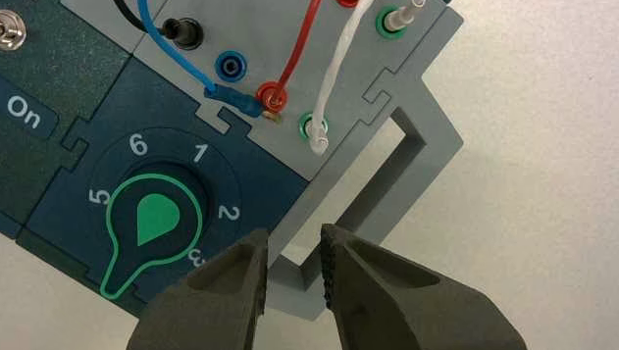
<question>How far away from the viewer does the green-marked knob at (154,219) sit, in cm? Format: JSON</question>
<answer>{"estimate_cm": 17.3}</answer>
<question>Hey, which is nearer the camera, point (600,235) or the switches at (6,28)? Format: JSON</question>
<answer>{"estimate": "switches at (6,28)"}</answer>
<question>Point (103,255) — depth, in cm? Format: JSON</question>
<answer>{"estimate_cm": 19.6}</answer>
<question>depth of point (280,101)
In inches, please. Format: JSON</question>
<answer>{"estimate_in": 7.0}</answer>
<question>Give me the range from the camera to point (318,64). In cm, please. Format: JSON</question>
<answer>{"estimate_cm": 18.6}</answer>
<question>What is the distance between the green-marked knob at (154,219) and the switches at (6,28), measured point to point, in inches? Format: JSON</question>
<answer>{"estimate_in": 4.1}</answer>
